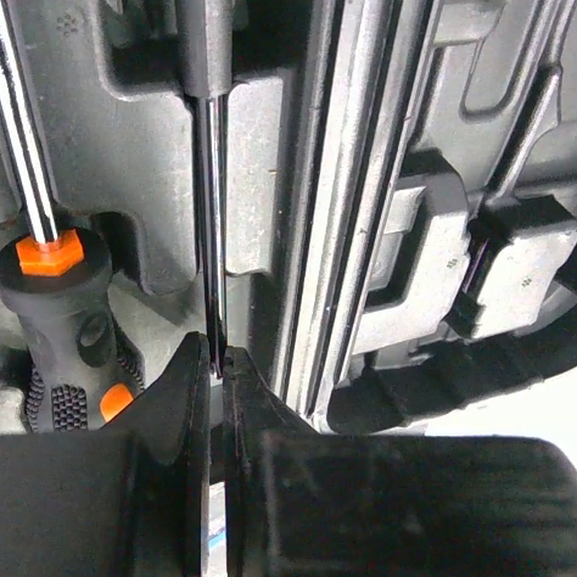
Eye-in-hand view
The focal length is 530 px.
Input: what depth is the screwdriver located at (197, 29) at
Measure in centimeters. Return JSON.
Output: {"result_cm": 9}
